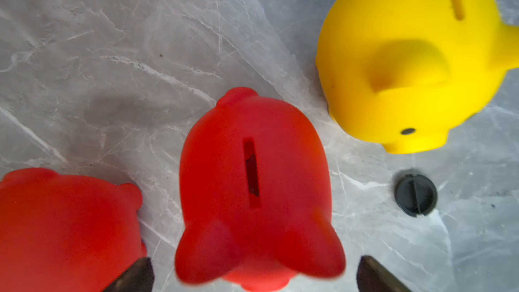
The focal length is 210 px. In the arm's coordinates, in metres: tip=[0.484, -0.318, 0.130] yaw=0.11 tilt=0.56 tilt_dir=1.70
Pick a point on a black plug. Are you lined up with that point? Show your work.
Black plug: at (415, 194)
Spot straight below the gripper: (257, 260)
Offset right in the image ≈ 0.142 m
Offset up in the image ≈ 0.019 m
Image right, in the arm's axes = (cos(yaw), sin(yaw)) = (cos(0.11), sin(0.11)) = (0.994, 0.110)
Image up, in the arm's axes = (-sin(yaw), cos(yaw)) = (-0.110, 0.994)
Move = offset right · image right + offset up · image up = 0.142 · (0.994, 0.110) + 0.019 · (-0.110, 0.994) = (0.139, 0.035) m
Goal = tip + move = (0.484, -0.318) + (0.139, 0.035) = (0.623, -0.283) m
Distance to move = √(0.139² + 0.035²) = 0.143 m
Lined up (within 0.02 m)? 0.143 ≥ 0.02, so no
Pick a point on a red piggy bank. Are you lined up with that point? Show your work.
Red piggy bank: at (255, 191)
Spot straight below the gripper: (257, 260)
Offset right in the image ≈ -0.001 m
Offset up in the image ≈ 0.030 m
Image right, in the arm's axes = (cos(yaw), sin(yaw)) = (cos(0.11), sin(0.11)) = (0.994, 0.110)
Image up, in the arm's axes = (-sin(yaw), cos(yaw)) = (-0.110, 0.994)
Move = offset right · image right + offset up · image up = -0.001 · (0.994, 0.110) + 0.030 · (-0.110, 0.994) = (-0.004, 0.030) m
Goal = tip + move = (0.484, -0.318) + (-0.004, 0.030) = (0.480, -0.288) m
Distance to move = √((-0.004)² + 0.030²) = 0.030 m
Lined up (within 0.02 m)? 0.030 ≥ 0.02, so no
